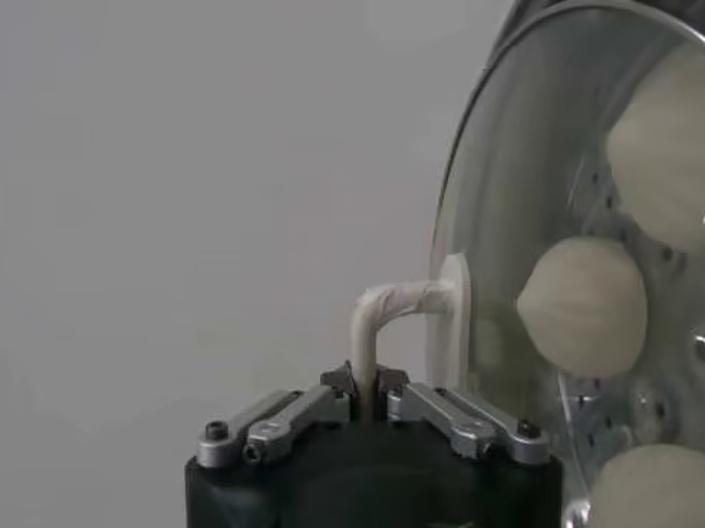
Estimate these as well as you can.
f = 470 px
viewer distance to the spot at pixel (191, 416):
21.3 in
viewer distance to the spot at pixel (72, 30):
19.0 in
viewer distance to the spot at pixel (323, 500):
5.2 in
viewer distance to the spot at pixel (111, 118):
19.5 in
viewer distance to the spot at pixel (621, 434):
10.1 in
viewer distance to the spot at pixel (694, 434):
8.1 in
